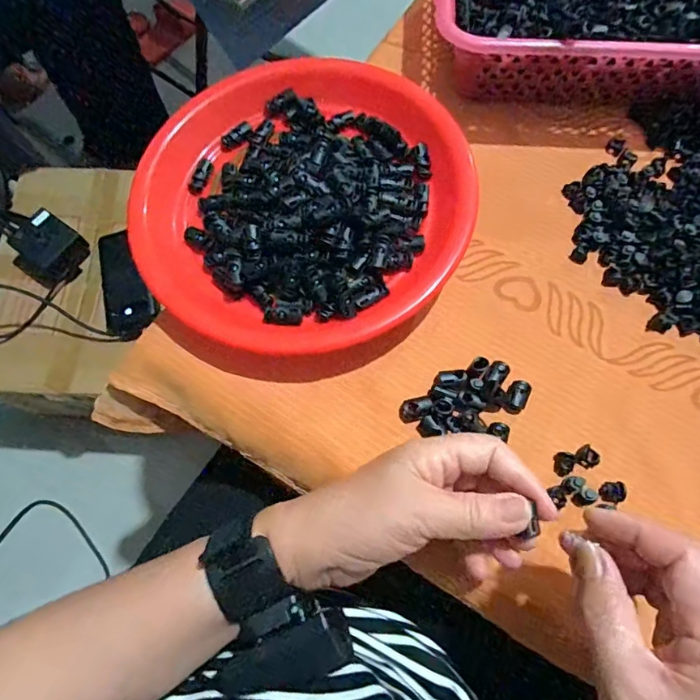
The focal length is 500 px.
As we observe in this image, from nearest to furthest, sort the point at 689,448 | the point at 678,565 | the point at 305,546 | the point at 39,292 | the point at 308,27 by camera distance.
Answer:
the point at 678,565
the point at 305,546
the point at 689,448
the point at 308,27
the point at 39,292

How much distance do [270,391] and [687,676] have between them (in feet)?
0.883

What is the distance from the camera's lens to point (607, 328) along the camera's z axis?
375 mm

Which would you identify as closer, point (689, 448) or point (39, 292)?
point (689, 448)

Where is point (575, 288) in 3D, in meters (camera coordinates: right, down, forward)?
(0.176, -0.048, 0.387)

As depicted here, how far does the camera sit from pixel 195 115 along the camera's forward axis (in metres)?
0.414

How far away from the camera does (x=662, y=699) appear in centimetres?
20.1

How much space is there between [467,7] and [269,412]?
37.2 centimetres

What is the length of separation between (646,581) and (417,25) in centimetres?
49.6

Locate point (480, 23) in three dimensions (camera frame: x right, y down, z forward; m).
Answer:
(0.107, -0.268, 0.407)

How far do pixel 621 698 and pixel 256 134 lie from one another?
43.6cm

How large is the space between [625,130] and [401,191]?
222mm

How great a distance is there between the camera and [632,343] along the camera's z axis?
0.369 m

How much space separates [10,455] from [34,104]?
66.7cm

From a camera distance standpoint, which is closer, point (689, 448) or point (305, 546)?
point (305, 546)

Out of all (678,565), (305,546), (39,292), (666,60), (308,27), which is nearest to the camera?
(678,565)

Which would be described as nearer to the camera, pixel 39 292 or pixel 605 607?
pixel 605 607

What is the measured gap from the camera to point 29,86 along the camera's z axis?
3.018 ft

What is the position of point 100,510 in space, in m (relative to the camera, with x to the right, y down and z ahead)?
(-0.431, 0.276, 0.855)

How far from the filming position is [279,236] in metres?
0.358

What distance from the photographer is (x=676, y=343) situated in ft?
1.206

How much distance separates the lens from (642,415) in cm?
35.5

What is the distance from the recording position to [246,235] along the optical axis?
1.211 ft
